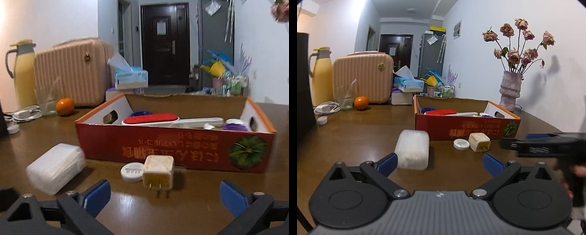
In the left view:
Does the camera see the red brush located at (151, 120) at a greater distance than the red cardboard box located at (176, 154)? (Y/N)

Y.

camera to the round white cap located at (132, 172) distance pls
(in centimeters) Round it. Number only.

29

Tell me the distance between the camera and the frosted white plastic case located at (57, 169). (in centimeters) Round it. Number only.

26

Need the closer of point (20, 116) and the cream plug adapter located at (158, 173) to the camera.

cream plug adapter located at (158, 173)

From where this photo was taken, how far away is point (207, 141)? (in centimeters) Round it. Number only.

27

